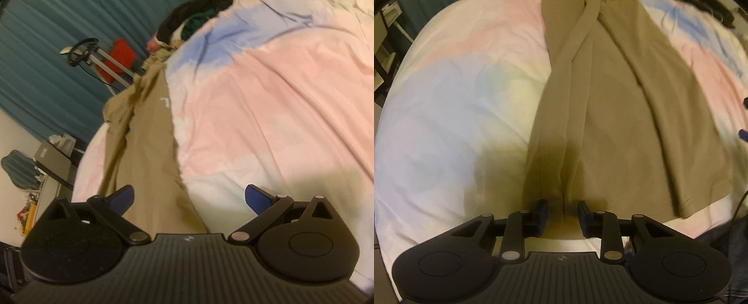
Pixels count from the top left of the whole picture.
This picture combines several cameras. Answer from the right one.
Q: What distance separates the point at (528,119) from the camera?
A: approx. 19.6 cm
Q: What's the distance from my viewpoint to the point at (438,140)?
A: approx. 18.1 cm
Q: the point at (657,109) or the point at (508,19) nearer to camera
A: the point at (657,109)
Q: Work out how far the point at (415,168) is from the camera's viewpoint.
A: approx. 16.6 cm
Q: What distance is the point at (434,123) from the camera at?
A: approx. 18.6 cm
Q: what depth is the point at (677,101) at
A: approx. 20.6 cm
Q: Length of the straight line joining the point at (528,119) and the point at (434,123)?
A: approx. 13.6 cm
